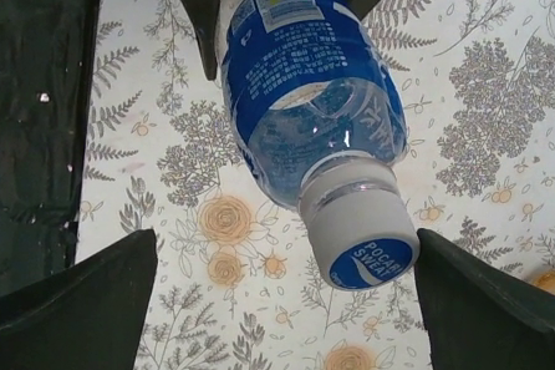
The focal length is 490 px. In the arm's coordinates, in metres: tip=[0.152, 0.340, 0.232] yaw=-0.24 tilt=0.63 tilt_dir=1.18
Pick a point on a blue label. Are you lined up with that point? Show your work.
Blue label: pixel (375, 262)
Spot straight below the gripper: (256, 129)
Error right in the image: about 0.022 m
Error up in the image: about 0.001 m
Image right, in the arm's axes = (cos(yaw), sin(yaw)) = (cos(-0.24), sin(-0.24)) = (0.971, -0.238)
Image up, in the arm's axes = (-sin(yaw), cos(yaw)) = (0.238, 0.971)
Move = error right * image right + error up * image up = 0.022 * (0.971, -0.238) + 0.001 * (0.238, 0.971) = (0.022, -0.004) m
Goal = tip + move = (0.152, 0.340) + (0.022, -0.004) = (0.174, 0.336) m
Length of the move = sqrt(0.022^2 + (-0.004)^2) = 0.022 m
Lined up (within 0.02 m)? 0.022 >= 0.02, so no
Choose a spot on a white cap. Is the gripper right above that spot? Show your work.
White cap: pixel (360, 228)
Spot straight below the gripper: (256, 129)
Error right in the image: about 0.018 m
Error up in the image: about 0.012 m (as if seen from straight overhead; perspective puts the point's pixel below the landing spot)
Image right, in the arm's axes = (cos(yaw), sin(yaw)) = (cos(-0.24), sin(-0.24)) = (0.971, -0.238)
Image up, in the arm's axes = (-sin(yaw), cos(yaw)) = (0.238, 0.971)
Move = error right * image right + error up * image up = 0.018 * (0.971, -0.238) + 0.012 * (0.238, 0.971) = (0.020, 0.007) m
Goal = tip + move = (0.152, 0.340) + (0.020, 0.007) = (0.172, 0.347) m
Length of the move = sqrt(0.020^2 + 0.007^2) = 0.021 m
Lined up (within 0.02 m)? 0.021 >= 0.02, so no
